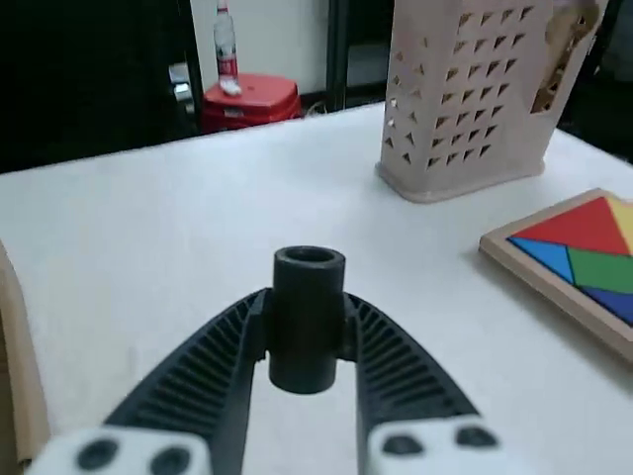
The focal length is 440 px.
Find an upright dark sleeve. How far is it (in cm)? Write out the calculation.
Pixel: (308, 317)
Endpoints: (300, 393), (314, 246)
Size in pixels = √((314 - 300)² + (393 - 246)²) = 148 px
Actual size ≈ 4.1 cm
Depth = focal length × actual size / size in pixels = 440 × 4.1 / 148 = 12.2 cm
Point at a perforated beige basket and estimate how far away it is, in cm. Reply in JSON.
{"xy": [480, 89], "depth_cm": 30.0}
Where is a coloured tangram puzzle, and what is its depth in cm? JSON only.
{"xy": [584, 261], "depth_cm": 27.1}
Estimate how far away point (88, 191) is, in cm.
36.0
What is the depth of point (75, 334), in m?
0.246
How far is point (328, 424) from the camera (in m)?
0.207
